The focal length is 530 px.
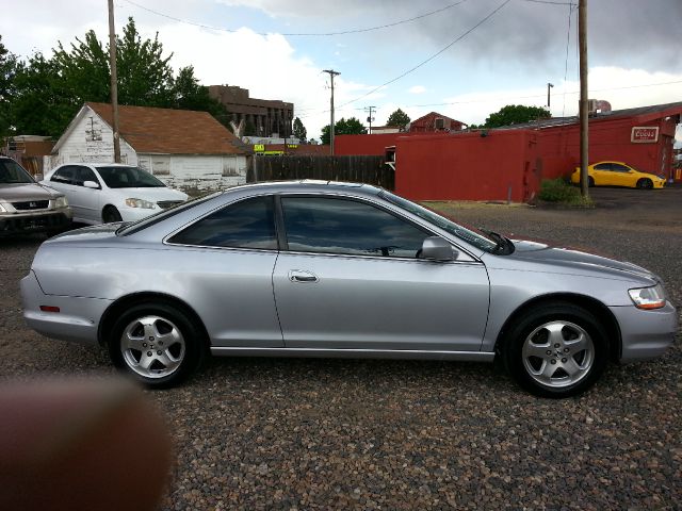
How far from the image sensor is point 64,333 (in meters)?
3.83

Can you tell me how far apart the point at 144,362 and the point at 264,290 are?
1035 mm

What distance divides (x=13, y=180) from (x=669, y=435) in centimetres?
1088

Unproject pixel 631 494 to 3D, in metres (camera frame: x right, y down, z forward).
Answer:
(1.42, 1.17, 2.61)

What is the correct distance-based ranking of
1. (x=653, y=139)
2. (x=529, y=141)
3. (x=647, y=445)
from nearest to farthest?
(x=647, y=445) → (x=529, y=141) → (x=653, y=139)

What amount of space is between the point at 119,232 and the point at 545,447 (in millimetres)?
3285

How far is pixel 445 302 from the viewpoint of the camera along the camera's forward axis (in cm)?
351

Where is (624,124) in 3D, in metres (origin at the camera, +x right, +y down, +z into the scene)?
(15.51, -7.19, 29.12)

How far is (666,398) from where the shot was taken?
3631 mm

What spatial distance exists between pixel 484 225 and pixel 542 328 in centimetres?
1020

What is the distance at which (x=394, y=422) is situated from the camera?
11.0 feet

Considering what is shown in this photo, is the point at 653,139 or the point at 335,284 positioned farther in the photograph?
the point at 653,139

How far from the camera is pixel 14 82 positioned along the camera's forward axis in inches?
1666

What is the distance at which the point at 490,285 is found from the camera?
349cm

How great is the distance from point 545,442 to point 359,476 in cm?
114

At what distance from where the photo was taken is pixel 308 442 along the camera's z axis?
3.11 meters

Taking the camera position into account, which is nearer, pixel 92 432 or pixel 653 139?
pixel 92 432

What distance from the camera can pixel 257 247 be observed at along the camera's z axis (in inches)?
146

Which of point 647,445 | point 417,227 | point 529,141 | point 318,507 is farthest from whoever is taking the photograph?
point 529,141

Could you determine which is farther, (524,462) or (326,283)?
(326,283)

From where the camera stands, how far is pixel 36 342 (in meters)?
4.78

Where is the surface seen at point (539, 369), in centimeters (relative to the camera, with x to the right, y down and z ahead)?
(135, 78, 361)

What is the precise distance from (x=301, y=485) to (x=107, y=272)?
6.63 ft
